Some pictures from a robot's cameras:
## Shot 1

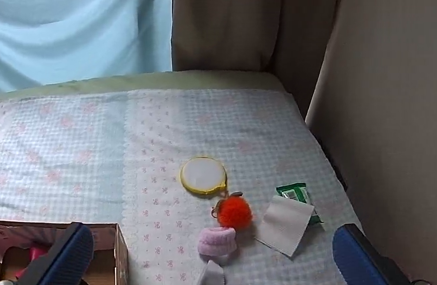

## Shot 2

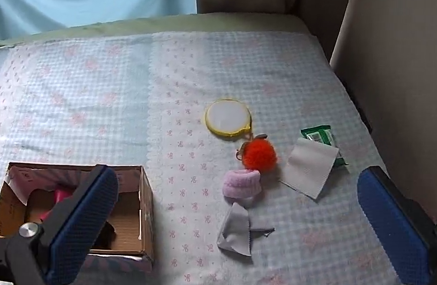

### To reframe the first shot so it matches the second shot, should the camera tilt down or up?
down

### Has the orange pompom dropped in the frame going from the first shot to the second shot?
no

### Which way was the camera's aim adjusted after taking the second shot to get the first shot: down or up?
up

